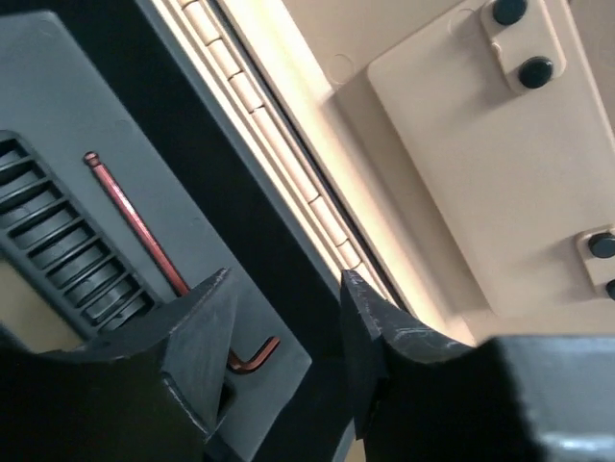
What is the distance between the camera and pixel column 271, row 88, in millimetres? 197 millimetres
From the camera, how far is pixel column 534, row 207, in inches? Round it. 8 inches
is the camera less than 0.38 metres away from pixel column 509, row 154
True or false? true
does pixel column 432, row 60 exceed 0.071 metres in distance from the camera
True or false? true
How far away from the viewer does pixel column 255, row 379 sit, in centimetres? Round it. 22 centimetres
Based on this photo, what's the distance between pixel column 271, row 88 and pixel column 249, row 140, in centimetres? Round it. 3 centimetres
